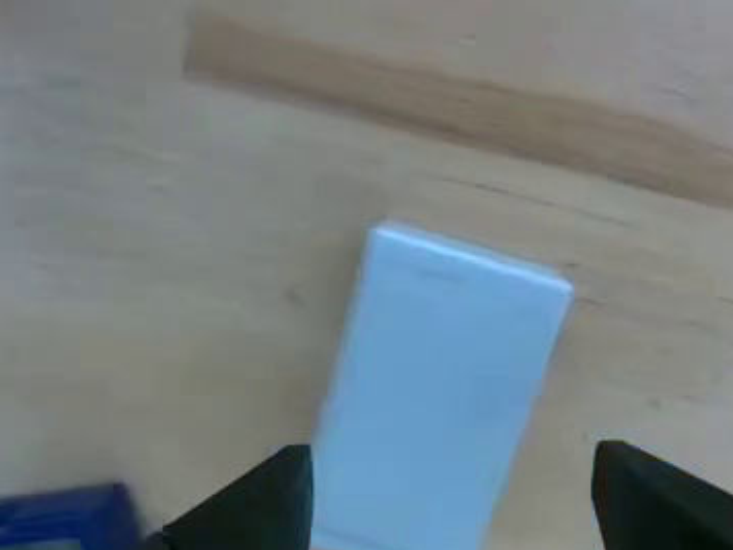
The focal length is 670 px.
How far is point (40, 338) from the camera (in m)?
0.136
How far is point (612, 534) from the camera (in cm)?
10.0
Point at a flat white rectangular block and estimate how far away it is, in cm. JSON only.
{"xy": [435, 402], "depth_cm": 12.6}
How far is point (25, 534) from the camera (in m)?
0.135
